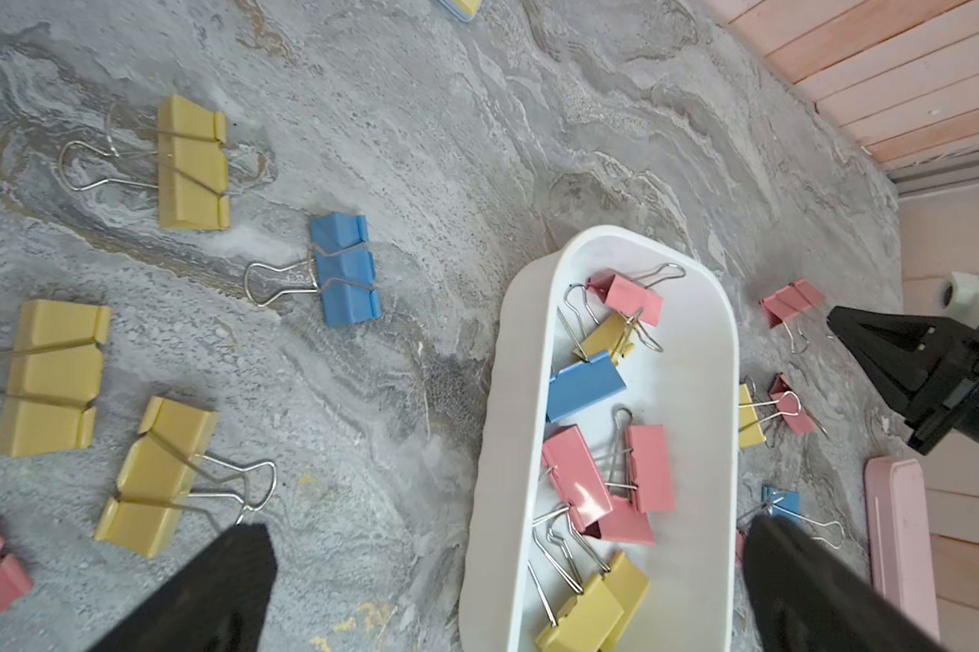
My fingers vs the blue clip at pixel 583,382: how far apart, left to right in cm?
4.5 centimetres right.

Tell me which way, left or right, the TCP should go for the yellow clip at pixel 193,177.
Left.

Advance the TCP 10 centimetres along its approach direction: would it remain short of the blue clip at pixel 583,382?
Yes.

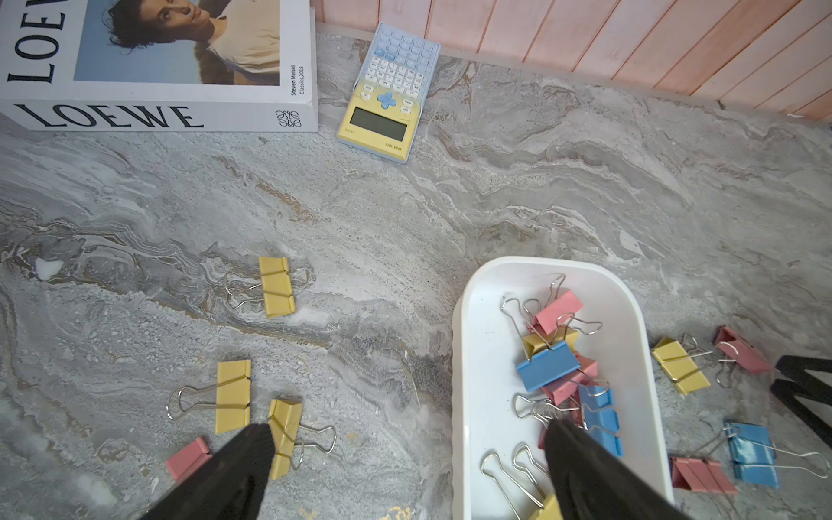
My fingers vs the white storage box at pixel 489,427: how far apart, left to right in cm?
7.4 centimetres right.

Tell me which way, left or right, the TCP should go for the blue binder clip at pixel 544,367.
Right.

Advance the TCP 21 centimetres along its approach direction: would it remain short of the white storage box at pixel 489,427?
No.

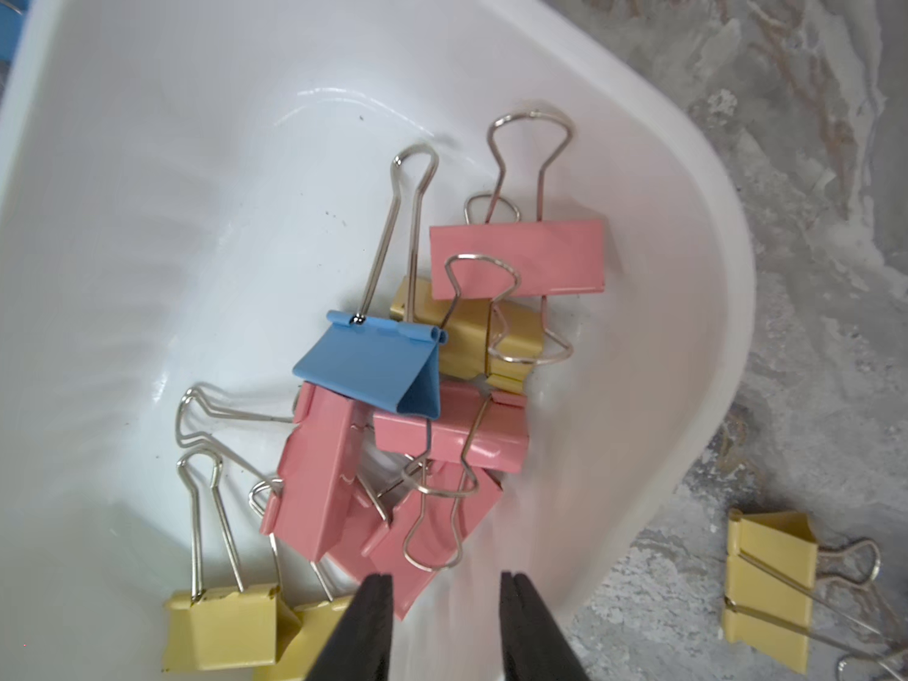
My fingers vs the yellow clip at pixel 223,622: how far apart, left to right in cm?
8.9 centimetres left.

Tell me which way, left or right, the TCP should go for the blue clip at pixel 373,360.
Left.

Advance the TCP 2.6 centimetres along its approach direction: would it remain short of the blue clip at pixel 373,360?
Yes.

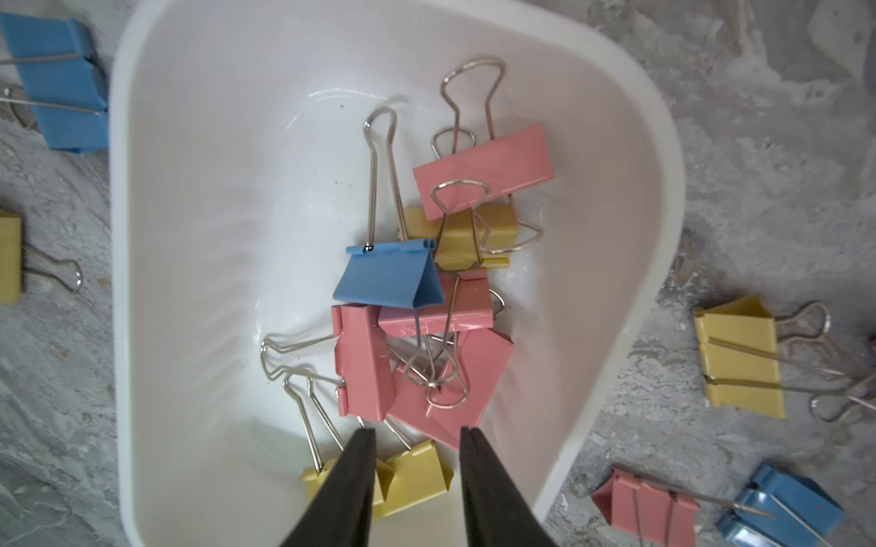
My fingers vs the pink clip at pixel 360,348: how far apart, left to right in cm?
2.9 centimetres left.

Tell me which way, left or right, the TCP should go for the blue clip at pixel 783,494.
Right.

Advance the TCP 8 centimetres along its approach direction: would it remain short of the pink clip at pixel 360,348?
No.

